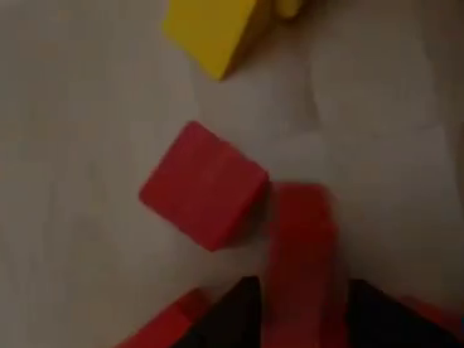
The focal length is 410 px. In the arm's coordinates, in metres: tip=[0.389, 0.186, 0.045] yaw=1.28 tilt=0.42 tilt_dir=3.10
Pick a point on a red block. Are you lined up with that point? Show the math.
Red block: pixel (204, 187)
Where the gripper would land: (303, 284)
Gap right in the image ≈ -0.030 m
Gap up in the image ≈ 0.032 m
Image right, in the arm's axes = (cos(yaw), sin(yaw)) = (cos(1.28), sin(1.28)) = (0.287, 0.958)
Image up, in the arm's axes = (-sin(yaw), cos(yaw)) = (-0.958, 0.287)
Move = gap right * image right + gap up * image up = -0.030 * (0.287, 0.958) + 0.032 * (-0.958, 0.287) = (-0.039, -0.020) m
Target = tip + move = (0.389, 0.186) + (-0.039, -0.020) = (0.350, 0.166) m
Distance to move = sqrt((-0.039)^2 + (-0.020)^2) = 0.044 m
Lined up (within 0.02 m)? 0.044 >= 0.02, so no
